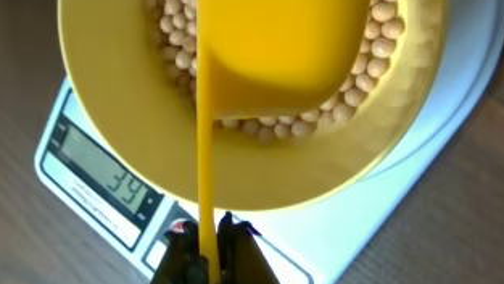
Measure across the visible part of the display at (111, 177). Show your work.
Real size ≈ 5.0 cm
Edges: (65, 137), (140, 201)
Size in pixels = √((140 - 65)² + (201 - 137)²) = 99 px
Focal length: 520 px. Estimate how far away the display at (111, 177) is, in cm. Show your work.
Depth = focal length × real size / size in pixels = 520 × 5.0 / 99 = 26.3 cm
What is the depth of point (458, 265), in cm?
20.7
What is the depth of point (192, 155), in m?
0.178
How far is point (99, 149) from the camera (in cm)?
25.2
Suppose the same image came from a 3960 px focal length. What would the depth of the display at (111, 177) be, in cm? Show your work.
Depth = focal length × real size / size in pixels = 3960 × 5.0 / 99 = 200.0 cm
